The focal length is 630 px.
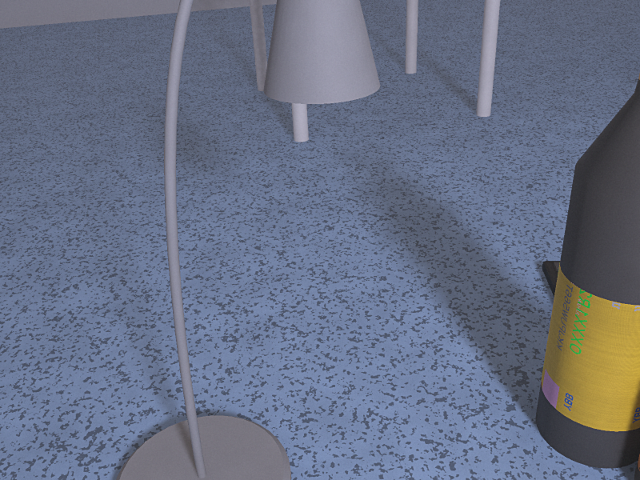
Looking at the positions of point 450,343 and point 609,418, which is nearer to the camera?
point 609,418

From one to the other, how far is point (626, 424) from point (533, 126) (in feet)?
2.73

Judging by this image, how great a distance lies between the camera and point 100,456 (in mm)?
533

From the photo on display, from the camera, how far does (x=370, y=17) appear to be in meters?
2.33

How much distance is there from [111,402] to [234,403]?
116mm

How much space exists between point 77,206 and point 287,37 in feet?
2.22

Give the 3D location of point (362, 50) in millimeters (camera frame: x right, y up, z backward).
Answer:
(28, 125, -417)

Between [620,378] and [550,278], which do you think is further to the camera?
[550,278]

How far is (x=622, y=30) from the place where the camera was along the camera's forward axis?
1925 mm

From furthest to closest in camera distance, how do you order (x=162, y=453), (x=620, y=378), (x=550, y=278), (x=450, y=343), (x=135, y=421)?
(x=550, y=278) > (x=450, y=343) > (x=135, y=421) > (x=162, y=453) > (x=620, y=378)

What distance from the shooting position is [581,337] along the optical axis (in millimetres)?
457

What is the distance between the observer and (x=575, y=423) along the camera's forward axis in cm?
49.0

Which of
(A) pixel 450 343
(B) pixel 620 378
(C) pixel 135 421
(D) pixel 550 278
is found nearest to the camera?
(B) pixel 620 378

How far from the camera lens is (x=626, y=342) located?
44.0cm

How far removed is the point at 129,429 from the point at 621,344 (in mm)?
407

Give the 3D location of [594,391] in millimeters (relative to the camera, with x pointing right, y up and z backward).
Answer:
(203, -112, -468)

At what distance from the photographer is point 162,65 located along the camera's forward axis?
1.80 meters

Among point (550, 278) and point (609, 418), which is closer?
point (609, 418)

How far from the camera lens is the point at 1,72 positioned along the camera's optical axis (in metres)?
1.81

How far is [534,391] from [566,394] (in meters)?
0.09

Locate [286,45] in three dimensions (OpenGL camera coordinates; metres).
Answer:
(-0.022, 0.127, -0.411)

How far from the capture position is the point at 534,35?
1.92 meters

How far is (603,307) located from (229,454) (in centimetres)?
30.3
